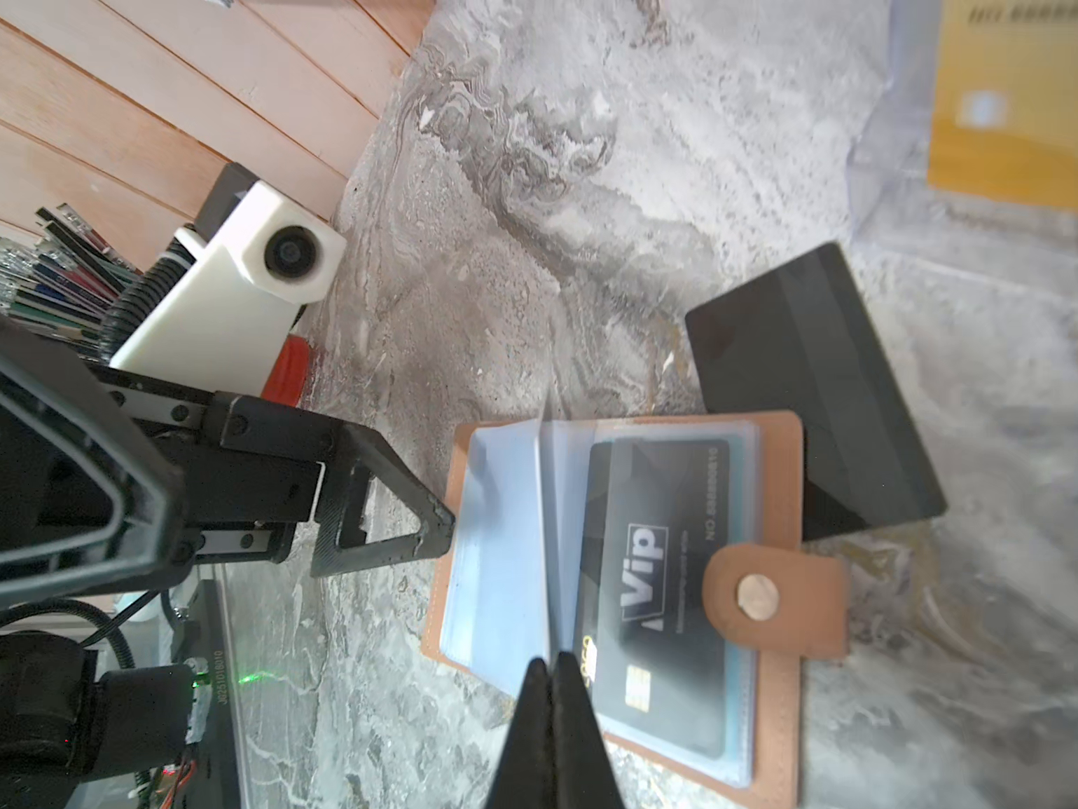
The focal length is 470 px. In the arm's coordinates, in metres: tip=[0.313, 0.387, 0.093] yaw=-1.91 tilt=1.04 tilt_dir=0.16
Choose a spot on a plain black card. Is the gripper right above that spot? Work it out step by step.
Plain black card: pixel (817, 386)
Going straight down, the gripper lands at: (683, 660)
Error right in the image ≈ 0.049 m
Error up in the image ≈ 0.074 m
Image right, in the arm's axes = (cos(yaw), sin(yaw)) = (cos(-1.91), sin(-1.91)) = (-0.333, -0.943)
Image up, in the arm's axes = (-sin(yaw), cos(yaw)) = (0.943, -0.333)
Move = error right × image right + error up × image up = 0.049 × (-0.333, -0.943) + 0.074 × (0.943, -0.333) = (0.053, -0.071) m
Goal = tip + move = (0.313, 0.387) + (0.053, -0.071) = (0.366, 0.316) m
Length of the move = √(0.053² + (-0.071)²) = 0.089 m
Lined up (within 0.02 m)? 0.089 ≥ 0.02, so no
